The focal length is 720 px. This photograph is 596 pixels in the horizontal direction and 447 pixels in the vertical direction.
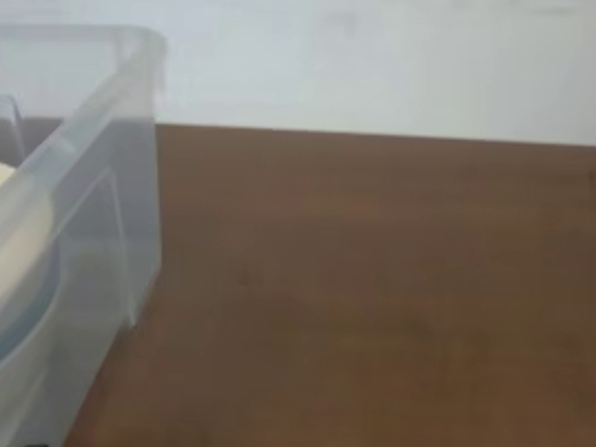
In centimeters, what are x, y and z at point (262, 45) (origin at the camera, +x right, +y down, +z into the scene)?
(-2.7, -14.8, 60.7)

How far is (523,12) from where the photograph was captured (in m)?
0.548

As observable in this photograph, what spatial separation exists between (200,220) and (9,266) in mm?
253

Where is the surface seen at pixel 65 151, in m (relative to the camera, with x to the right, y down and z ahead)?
(-0.084, -0.026, 0.279)

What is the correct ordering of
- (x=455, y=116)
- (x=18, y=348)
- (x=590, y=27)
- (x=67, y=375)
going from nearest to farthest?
1. (x=18, y=348)
2. (x=67, y=375)
3. (x=590, y=27)
4. (x=455, y=116)

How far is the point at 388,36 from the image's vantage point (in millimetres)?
581

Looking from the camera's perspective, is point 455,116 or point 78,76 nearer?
point 78,76

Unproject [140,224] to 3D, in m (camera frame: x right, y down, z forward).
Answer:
(-0.082, 0.001, 0.404)

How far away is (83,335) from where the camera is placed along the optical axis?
1.158ft

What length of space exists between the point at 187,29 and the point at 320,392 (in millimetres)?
372

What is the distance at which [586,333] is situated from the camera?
376 mm

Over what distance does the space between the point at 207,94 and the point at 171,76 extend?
33 mm

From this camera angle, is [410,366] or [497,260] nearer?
[410,366]

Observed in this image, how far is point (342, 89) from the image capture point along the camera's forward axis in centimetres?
61.0

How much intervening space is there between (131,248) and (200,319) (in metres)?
0.053

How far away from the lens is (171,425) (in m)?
0.339

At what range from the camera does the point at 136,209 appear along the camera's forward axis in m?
0.390

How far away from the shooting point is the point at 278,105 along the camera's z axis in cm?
62.9

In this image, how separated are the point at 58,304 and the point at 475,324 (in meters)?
0.210

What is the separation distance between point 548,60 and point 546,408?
33.1cm

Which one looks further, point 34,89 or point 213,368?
point 34,89

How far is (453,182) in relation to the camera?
53.9 cm

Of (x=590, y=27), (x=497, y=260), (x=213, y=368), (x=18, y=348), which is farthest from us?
(x=590, y=27)
